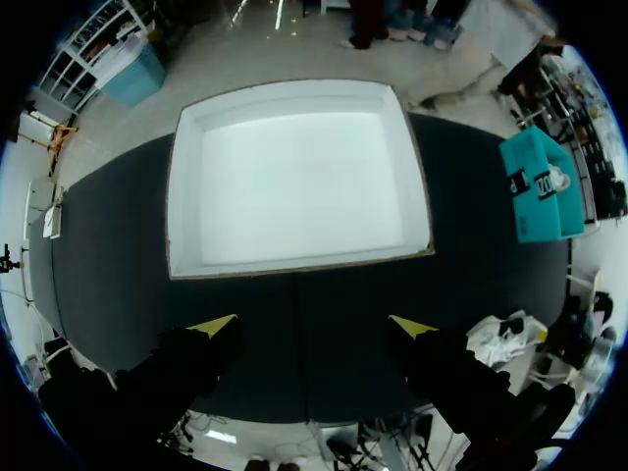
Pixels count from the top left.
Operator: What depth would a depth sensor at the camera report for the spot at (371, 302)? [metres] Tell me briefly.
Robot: 0.35 m from the camera.
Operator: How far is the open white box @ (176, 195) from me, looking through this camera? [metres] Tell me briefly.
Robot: About 0.27 m from the camera.
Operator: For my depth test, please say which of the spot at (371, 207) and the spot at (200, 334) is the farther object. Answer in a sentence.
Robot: The farther one is the spot at (371, 207).
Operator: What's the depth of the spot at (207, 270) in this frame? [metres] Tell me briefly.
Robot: About 0.28 m from the camera.
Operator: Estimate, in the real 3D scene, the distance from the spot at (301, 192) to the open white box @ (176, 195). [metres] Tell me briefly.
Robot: Looks like 0.21 m.
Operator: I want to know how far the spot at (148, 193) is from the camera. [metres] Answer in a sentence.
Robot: Its depth is about 0.35 m.
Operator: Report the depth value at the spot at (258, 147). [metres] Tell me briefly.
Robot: Estimated at 0.35 m.
